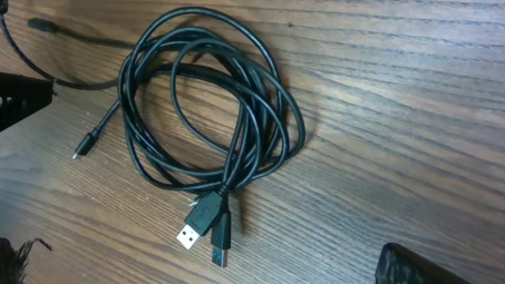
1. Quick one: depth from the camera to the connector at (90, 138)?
12.7 in
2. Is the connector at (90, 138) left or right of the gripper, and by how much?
4.0 in to the left
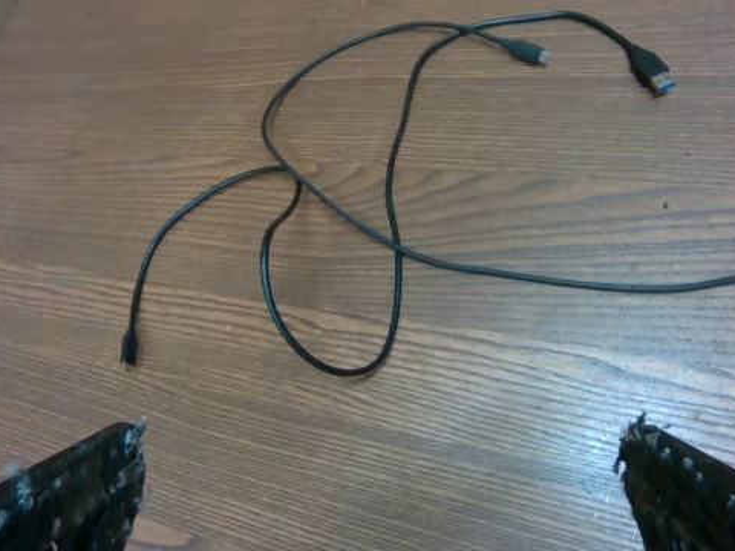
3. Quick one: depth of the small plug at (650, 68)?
14.1 in
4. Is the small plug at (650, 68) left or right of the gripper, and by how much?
7.5 in to the right
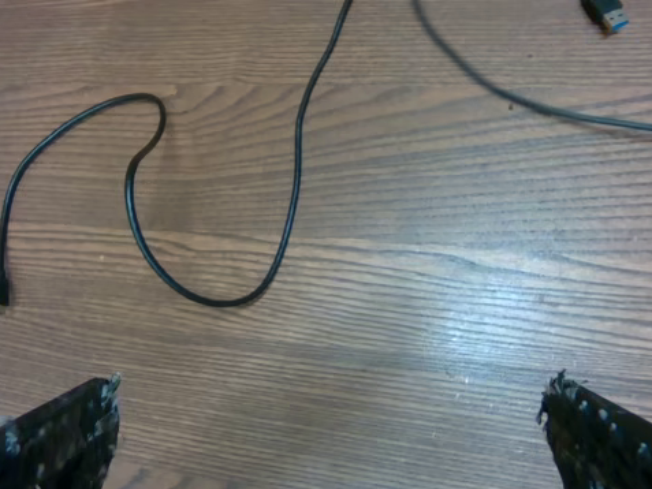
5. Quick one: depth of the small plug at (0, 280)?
12.8 in
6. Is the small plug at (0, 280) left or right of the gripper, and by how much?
9.8 in to the left
